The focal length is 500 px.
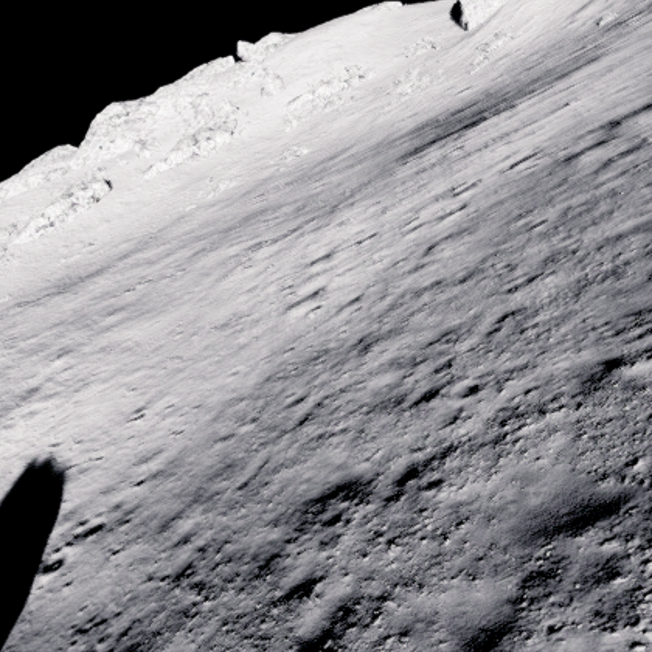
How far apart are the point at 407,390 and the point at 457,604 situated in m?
4.94

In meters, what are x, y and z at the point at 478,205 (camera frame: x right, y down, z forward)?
(4.85, -3.75, 16.46)

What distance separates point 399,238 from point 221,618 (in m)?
13.8

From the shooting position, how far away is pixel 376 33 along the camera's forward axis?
68227mm

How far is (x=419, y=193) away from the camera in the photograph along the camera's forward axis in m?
21.1

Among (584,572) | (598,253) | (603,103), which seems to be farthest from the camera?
(603,103)

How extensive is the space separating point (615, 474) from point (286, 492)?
5.79 m

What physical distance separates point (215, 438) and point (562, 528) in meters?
9.84

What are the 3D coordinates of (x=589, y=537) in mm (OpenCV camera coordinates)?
(2869, 2323, 5281)

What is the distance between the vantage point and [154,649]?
770cm

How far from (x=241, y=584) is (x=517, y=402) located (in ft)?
17.8

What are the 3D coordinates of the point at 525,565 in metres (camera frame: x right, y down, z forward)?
(2.25, 2.72, 5.42)

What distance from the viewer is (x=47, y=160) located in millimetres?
73396

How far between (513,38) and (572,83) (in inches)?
1166

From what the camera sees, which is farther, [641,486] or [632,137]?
[632,137]

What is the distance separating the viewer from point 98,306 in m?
31.2

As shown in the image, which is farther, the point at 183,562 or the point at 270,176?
the point at 270,176

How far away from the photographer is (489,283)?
11791 mm

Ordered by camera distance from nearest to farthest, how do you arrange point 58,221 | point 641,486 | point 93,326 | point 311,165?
point 641,486 → point 93,326 → point 311,165 → point 58,221

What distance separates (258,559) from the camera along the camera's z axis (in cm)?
821

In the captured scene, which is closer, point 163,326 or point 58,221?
point 163,326

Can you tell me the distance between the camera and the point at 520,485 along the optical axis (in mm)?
6454

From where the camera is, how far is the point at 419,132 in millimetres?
35892
